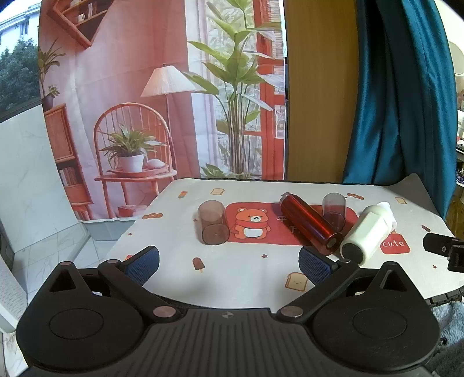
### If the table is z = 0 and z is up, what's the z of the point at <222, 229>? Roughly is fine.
42 millimetres

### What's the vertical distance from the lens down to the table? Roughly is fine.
333 millimetres

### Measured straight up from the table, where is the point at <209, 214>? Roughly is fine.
61 millimetres

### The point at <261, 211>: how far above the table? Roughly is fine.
0 millimetres

